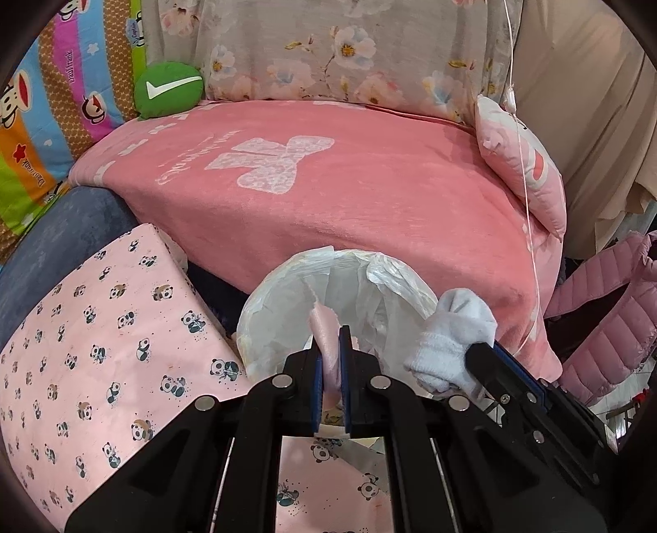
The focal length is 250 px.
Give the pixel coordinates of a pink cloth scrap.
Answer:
(325, 345)

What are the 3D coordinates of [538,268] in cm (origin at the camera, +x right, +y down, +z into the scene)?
(60.5, 0.0, 56.8)

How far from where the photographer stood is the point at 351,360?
93 millimetres

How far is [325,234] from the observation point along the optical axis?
37.7 cm

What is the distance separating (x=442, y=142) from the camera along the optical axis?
0.613 meters

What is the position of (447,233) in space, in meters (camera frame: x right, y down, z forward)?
(0.180, -0.056, 0.372)

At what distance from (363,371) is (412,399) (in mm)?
24

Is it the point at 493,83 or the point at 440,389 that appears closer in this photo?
the point at 440,389

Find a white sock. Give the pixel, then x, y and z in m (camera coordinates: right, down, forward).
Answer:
(452, 336), at (0.064, 0.037, 0.124)

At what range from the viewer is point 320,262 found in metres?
0.352

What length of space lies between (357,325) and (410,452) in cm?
40.5

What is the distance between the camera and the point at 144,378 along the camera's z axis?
221mm

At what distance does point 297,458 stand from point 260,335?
0.156 m

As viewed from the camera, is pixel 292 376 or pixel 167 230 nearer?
pixel 292 376

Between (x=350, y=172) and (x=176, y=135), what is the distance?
0.590 metres

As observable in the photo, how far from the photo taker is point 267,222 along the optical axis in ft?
1.285

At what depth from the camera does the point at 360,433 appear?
0.221ft

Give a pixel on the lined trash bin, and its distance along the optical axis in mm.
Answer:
(279,304), 350 mm

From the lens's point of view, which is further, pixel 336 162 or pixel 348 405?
pixel 336 162

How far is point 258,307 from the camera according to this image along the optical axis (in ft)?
0.958
